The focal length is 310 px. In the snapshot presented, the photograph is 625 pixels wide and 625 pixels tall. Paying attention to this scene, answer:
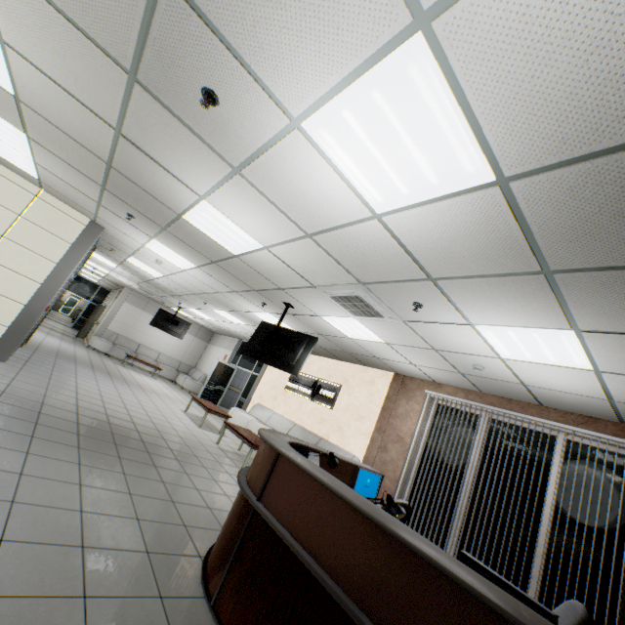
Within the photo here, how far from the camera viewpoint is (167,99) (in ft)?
8.24

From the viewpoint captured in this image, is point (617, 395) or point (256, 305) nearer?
point (617, 395)

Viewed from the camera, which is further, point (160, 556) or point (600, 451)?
point (600, 451)

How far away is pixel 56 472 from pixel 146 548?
4.41 ft

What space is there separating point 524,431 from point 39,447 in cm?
717

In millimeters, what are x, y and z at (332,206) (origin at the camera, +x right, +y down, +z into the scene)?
(184, -972, 2867)

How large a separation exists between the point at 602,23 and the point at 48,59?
383cm

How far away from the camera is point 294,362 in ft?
19.3

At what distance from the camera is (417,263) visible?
314 cm

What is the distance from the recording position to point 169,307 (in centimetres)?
1588

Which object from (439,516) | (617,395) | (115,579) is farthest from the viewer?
(439,516)

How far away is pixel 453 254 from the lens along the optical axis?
2760 mm

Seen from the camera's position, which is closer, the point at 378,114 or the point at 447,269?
the point at 378,114

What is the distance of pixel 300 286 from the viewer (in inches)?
202

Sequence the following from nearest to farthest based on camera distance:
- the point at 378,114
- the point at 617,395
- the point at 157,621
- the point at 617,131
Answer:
the point at 617,131 < the point at 378,114 < the point at 157,621 < the point at 617,395

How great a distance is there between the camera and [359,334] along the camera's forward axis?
6.15 metres

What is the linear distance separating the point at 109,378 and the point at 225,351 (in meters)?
6.68

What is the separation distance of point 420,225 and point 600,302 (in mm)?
1570

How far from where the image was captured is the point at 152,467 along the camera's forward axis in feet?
14.4

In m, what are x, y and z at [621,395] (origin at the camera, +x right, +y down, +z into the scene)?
(3.78, 1.01, 3.82)

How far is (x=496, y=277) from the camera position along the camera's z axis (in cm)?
280

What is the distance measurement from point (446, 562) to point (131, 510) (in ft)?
9.91

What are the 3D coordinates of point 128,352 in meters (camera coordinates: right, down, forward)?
(-8.70, 1.87, 14.77)
